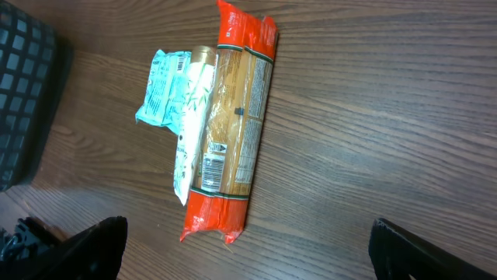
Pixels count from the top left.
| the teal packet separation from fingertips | 31.9 centimeters |
